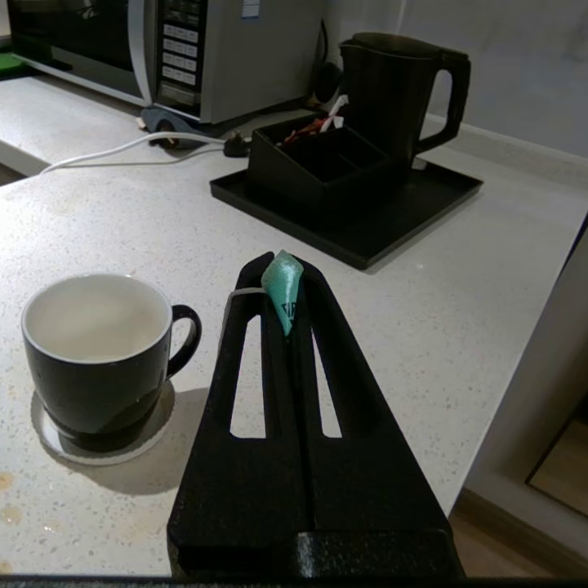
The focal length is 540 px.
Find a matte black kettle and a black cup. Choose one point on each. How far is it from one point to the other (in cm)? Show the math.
Matte black kettle: pixel (391, 64), depth ≈ 68.5 cm
Black cup: pixel (100, 317), depth ≈ 36.3 cm
Gap in the image plane ≈ 43.0 cm
Depth gap = 68.5 - 36.3 = 32.2 cm
Total distance = sqrt(gap in the image plane^2 + depth gap^2) = sqrt(43.0^2 + 32.2^2) = 53.7 cm
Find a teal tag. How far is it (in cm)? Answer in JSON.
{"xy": [282, 272], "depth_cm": 10.9}
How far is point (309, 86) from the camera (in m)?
1.054
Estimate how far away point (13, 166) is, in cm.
79.2
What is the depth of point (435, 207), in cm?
73.4
